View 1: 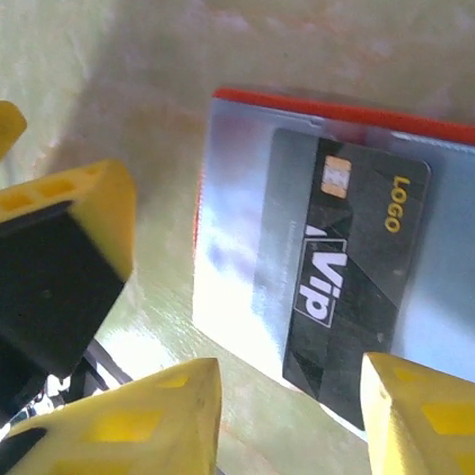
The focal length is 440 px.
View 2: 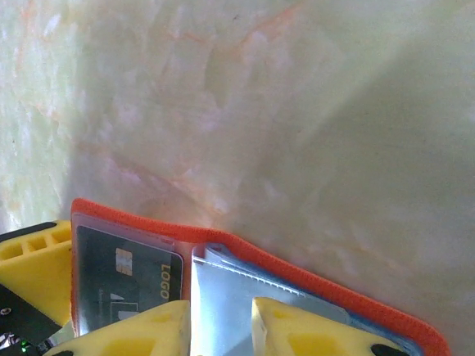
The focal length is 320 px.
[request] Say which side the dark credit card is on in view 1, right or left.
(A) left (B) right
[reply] (B)
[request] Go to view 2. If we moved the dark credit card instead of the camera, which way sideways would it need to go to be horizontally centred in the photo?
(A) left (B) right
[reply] (B)
